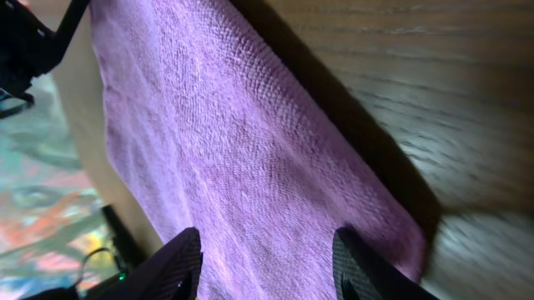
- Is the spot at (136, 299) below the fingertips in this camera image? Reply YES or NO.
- YES
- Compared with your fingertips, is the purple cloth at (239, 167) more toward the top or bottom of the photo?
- top
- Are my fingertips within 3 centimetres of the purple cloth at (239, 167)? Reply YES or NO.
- NO
